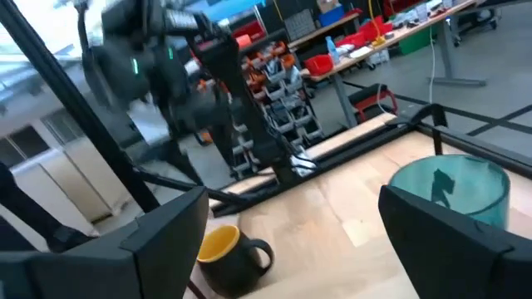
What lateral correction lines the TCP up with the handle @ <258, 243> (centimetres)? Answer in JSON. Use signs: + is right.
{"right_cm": -2.6}
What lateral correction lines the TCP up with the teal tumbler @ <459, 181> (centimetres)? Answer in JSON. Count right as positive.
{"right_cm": 17.8}
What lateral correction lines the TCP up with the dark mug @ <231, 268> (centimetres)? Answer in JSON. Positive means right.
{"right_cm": -7.0}
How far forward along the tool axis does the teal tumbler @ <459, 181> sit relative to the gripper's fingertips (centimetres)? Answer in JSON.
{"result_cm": 14.0}
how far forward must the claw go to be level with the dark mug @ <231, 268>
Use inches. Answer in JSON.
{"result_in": 9.9}
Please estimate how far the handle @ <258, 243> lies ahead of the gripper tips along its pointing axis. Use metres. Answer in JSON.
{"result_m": 0.278}
